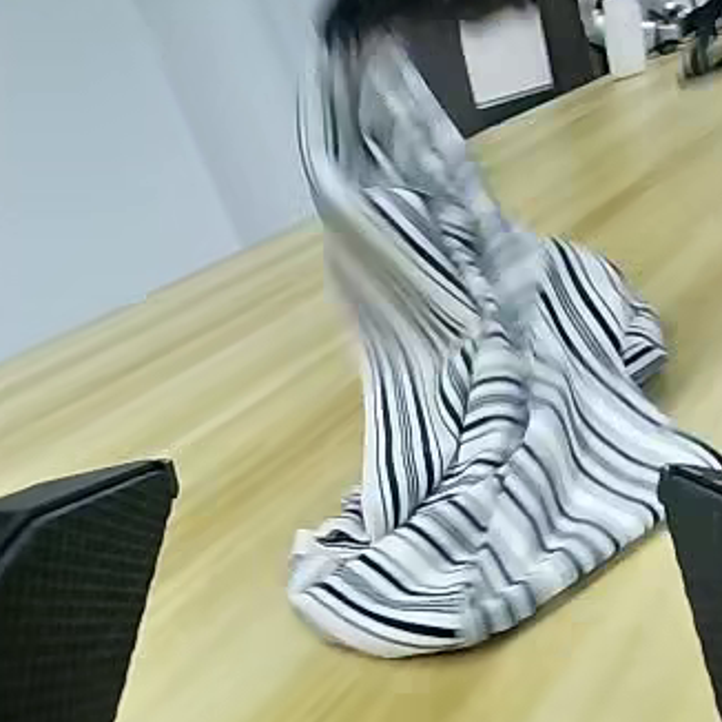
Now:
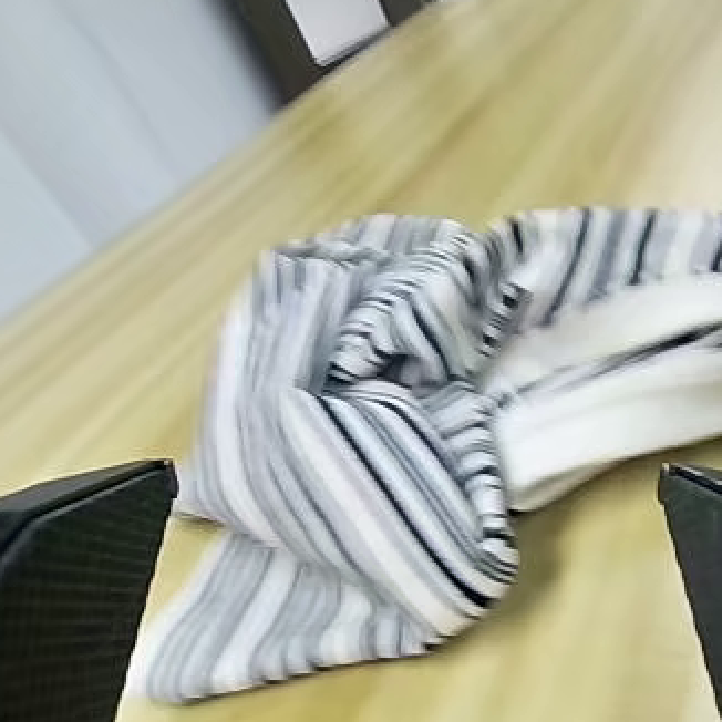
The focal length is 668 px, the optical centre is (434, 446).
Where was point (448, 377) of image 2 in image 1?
moved
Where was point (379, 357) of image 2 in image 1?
moved
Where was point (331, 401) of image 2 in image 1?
moved
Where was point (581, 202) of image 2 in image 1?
out of view
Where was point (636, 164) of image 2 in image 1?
out of view
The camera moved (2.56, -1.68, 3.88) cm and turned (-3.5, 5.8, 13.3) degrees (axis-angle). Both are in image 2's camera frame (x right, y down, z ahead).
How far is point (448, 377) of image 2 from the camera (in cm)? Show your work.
In image 1: it moved, so can't triangulate
Depth ≈ 20.0 cm
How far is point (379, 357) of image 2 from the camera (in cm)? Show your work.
In image 1: it moved, so can't triangulate
Depth ≈ 20.0 cm
